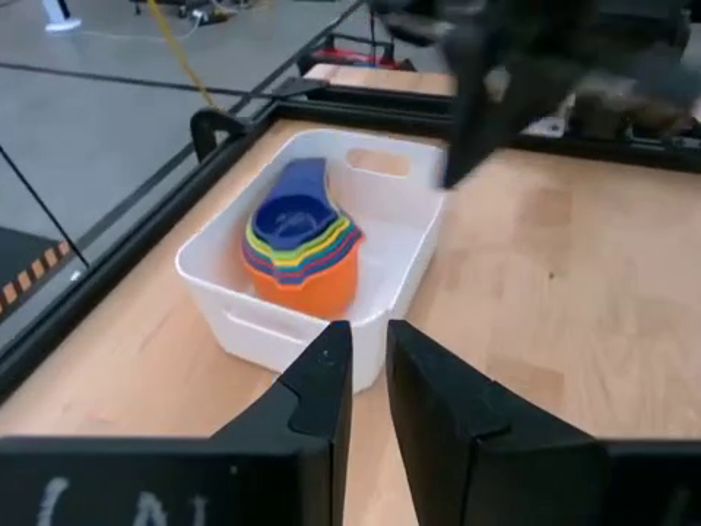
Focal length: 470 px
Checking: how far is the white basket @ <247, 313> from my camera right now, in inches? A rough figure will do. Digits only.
11
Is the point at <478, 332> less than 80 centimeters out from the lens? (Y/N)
Y
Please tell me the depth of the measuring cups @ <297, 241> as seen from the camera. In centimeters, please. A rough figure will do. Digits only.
30
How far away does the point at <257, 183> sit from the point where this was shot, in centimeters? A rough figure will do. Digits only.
35
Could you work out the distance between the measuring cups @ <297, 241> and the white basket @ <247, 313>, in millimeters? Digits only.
57
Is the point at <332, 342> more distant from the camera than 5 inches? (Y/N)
N
